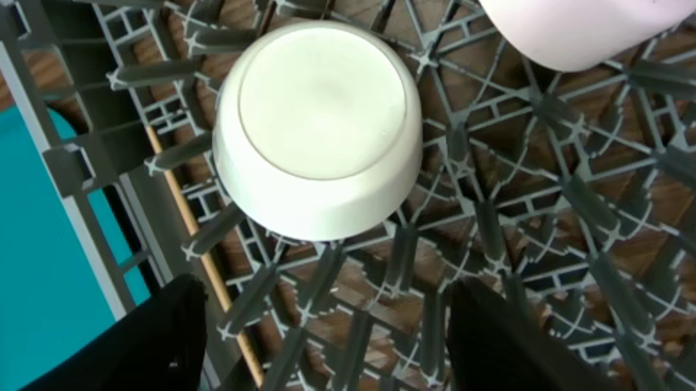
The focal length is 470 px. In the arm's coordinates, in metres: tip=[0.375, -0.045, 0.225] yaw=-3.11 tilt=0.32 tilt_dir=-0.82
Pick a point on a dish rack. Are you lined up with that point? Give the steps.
Dish rack: at (606, 179)
Going straight down, the gripper lands at: (386, 152)
Error right in the picture ≈ 0.125 m
Error up in the picture ≈ -0.031 m
Picture right, in the arm's axes = (cos(yaw), sin(yaw)) = (cos(-3.11), sin(-3.11)) = (-1.000, -0.032)
Picture up, in the arm's axes = (-sin(yaw), cos(yaw)) = (0.032, -1.000)
Move = error right × picture right + error up × picture up = 0.125 × (-1.000, -0.032) + (-0.031) × (0.032, -1.000) = (-0.126, 0.027) m
Target = tip + move = (0.375, -0.045) + (-0.126, 0.027) = (0.249, -0.018) m
Distance to move = √((-0.126)² + 0.027²) = 0.129 m
Lined up (within 0.02 m)? 0.129 ≥ 0.02, so no
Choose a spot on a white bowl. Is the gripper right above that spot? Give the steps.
White bowl: at (318, 143)
Going straight down, the gripper lands at: (386, 152)
Error right in the picture ≈ -0.031 m
Error up in the picture ≈ 0.004 m
Picture right, in the arm's axes = (cos(yaw), sin(yaw)) = (cos(-3.11), sin(-3.11)) = (-1.000, -0.032)
Picture up, in the arm's axes = (-sin(yaw), cos(yaw)) = (0.032, -1.000)
Move = error right × picture right + error up × picture up = -0.031 × (-1.000, -0.032) + 0.004 × (0.032, -1.000) = (0.031, -0.003) m
Target = tip + move = (0.375, -0.045) + (0.031, -0.003) = (0.406, -0.048) m
Distance to move = √(0.031² + (-0.003)²) = 0.031 m
Lined up (within 0.02 m)? 0.031 ≥ 0.02, so no
